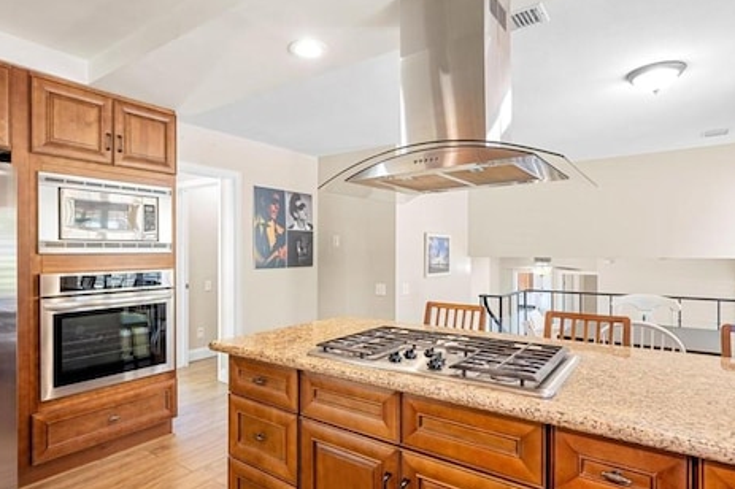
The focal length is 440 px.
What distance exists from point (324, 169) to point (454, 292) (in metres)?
2.27

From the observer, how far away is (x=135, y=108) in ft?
9.71

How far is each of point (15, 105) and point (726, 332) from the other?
144 inches

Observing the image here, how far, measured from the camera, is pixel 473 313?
2704 mm

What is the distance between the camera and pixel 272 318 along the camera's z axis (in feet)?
15.0

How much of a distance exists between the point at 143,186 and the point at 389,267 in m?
2.44

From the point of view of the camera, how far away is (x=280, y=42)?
2.14m

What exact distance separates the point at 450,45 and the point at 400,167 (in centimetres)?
49

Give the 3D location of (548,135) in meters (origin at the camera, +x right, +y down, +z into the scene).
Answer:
(1.80, -1.07, 4.39)

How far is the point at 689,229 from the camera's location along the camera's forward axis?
4956 mm

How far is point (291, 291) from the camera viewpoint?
4.79 metres

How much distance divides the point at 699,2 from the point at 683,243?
3750 millimetres

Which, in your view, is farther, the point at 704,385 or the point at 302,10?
the point at 302,10

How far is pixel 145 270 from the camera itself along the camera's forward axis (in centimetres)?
295

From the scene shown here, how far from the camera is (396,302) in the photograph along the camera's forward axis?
4569 mm

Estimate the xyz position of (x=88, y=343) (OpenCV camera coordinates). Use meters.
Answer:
(-1.67, 0.60, 2.67)

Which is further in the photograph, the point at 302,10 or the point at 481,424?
the point at 302,10

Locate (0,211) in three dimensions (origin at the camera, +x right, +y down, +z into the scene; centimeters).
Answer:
(-183, -16, 226)

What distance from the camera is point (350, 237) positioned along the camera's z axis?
4.88 metres

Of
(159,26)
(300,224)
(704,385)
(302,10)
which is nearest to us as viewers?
(704,385)

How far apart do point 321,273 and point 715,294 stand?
18.0ft

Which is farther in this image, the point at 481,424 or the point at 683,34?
the point at 683,34

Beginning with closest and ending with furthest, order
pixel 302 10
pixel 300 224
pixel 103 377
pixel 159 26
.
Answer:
pixel 302 10, pixel 159 26, pixel 103 377, pixel 300 224
